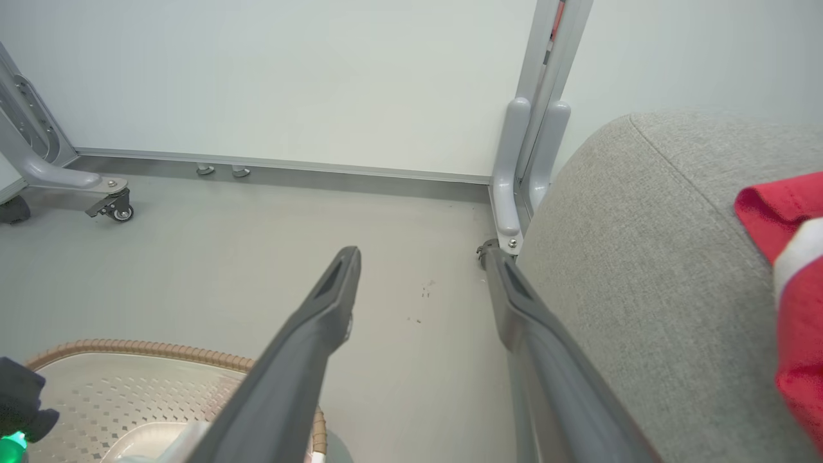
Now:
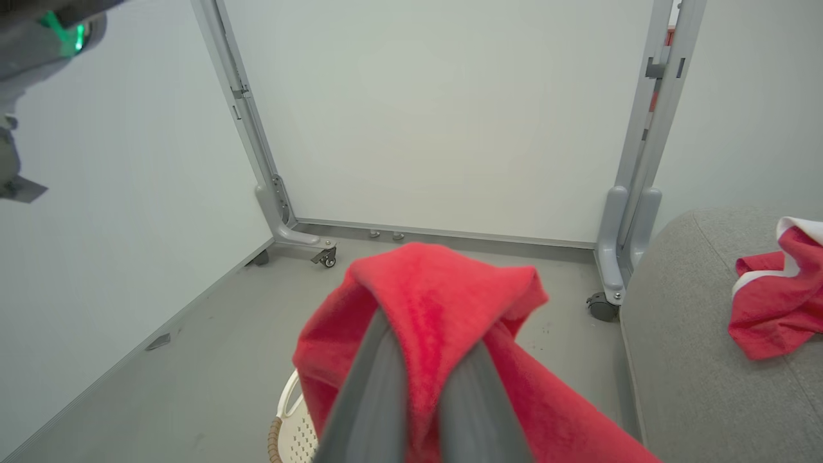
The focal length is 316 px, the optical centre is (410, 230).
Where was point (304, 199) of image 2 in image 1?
[78, 118]
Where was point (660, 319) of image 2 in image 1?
[577, 297]
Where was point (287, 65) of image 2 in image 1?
out of view
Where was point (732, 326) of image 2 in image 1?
[790, 370]
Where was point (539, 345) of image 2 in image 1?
[416, 315]
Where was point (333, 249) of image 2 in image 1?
[123, 194]
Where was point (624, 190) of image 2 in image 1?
[526, 104]
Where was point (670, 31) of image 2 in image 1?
out of view
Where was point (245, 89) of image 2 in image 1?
out of view
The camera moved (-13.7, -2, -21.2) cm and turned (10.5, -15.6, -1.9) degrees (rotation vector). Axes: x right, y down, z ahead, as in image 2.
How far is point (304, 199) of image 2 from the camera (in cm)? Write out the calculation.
Same point in image 1: (78, 118)
Lens distortion: too large to triangulate
Depth ≈ 102.8 cm
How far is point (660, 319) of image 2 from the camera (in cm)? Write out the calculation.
Same point in image 1: (577, 297)
Lens distortion: small
With the camera's turn undone = (577, 297) rotated by (-10.5, 15.6, 1.9) degrees = (724, 394)
Shift in y = 394 - 319 = 75 px
Pixels from centre = 394 - 230 = 164 px
Depth = (focal length * move down - pixels from centre * move ahead) / shift = (316 * (-2) - 164 * (-21.2)) / 75 = (-632 - (-3476.8)) / 75 = 2844.8 / 75 = 37.9 cm
